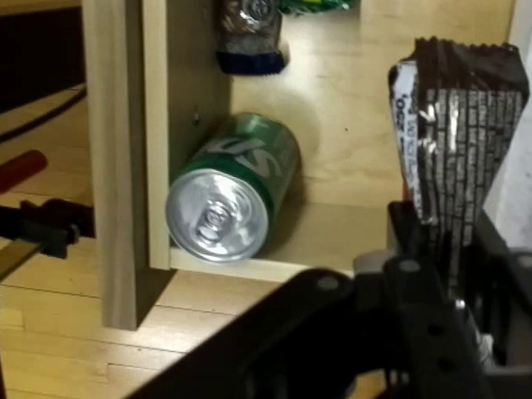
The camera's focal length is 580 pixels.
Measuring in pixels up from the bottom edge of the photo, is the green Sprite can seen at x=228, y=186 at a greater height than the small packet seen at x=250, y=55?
no

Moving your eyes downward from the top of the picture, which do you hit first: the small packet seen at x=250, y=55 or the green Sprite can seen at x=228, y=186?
the small packet

